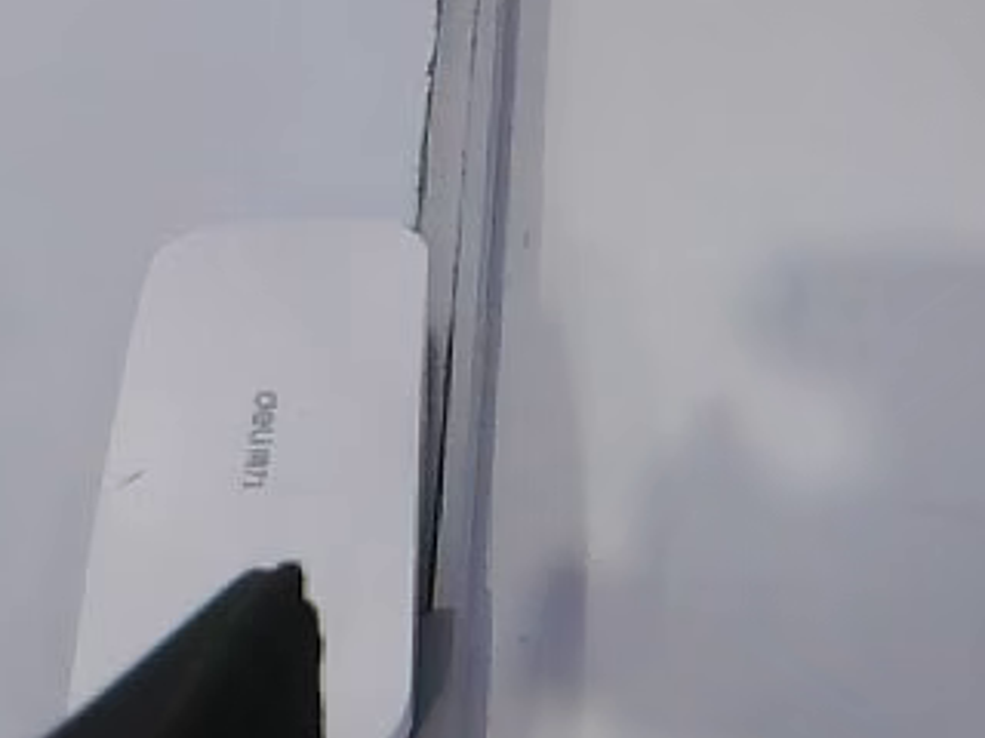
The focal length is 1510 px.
> Tell me if the eraser at (269, 493) is further right than the fingers.
No
> Would the gripper still be short of the eraser at (269, 493) after advancing 39 cm in the direction it points?
No
